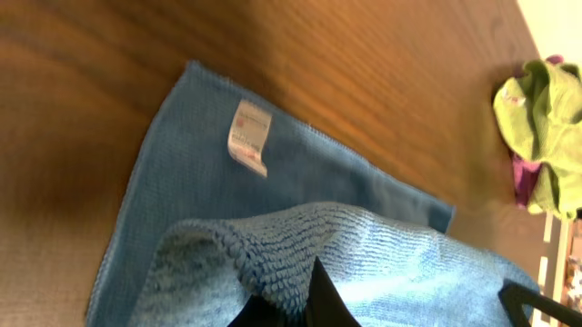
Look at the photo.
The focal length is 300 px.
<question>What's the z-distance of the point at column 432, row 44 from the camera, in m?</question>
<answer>0.294 m</answer>
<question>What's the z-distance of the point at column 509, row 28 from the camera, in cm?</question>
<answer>45.4 cm</answer>
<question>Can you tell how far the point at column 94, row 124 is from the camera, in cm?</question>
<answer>11.6 cm</answer>
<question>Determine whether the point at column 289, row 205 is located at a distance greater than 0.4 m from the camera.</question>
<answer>no</answer>
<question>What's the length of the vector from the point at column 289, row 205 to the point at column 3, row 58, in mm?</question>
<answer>143 mm</answer>
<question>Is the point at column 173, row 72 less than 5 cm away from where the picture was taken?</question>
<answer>no</answer>
